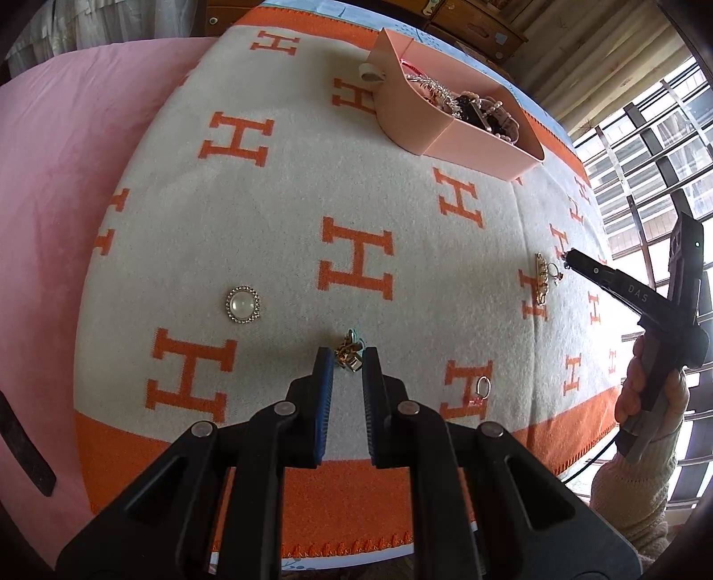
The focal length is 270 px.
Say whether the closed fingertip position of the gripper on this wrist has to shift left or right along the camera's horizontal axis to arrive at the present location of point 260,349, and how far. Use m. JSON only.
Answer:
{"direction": "left", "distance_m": 0.045}

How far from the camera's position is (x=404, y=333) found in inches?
6.28

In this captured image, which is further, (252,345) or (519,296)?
(519,296)

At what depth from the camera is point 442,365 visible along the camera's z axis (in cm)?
16.3

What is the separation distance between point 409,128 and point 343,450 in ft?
0.714

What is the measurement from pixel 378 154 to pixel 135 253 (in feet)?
0.574

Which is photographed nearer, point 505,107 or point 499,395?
point 499,395

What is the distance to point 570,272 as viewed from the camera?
247 millimetres

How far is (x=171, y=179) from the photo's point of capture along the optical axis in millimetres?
134

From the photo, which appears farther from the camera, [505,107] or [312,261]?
[505,107]

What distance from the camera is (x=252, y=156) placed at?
155 millimetres

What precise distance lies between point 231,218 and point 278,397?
0.100m

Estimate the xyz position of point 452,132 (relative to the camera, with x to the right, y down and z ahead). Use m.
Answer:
(0.077, -0.110, 0.173)

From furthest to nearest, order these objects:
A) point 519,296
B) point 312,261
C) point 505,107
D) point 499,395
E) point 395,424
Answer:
point 505,107 > point 519,296 > point 499,395 > point 312,261 > point 395,424

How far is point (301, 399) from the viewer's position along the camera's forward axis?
3.41 inches

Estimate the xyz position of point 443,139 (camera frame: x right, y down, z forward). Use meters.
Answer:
(0.072, -0.108, 0.182)

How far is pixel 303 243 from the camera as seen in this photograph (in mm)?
152

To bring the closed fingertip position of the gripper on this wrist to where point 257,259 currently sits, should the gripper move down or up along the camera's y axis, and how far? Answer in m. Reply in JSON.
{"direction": "up", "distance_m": 0.046}

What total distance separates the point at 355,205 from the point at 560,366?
253mm

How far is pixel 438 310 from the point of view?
17.1cm

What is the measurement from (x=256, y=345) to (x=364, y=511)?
0.404 feet

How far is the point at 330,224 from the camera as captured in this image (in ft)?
0.527

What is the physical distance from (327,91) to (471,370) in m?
0.243

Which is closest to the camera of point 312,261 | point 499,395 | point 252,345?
point 252,345

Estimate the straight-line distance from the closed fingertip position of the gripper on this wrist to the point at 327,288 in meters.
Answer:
0.038

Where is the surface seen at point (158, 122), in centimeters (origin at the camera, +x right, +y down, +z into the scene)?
(-13.9, -11.4, 13.8)

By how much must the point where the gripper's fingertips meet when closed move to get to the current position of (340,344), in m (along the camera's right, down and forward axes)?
(-0.005, 0.000, 0.015)
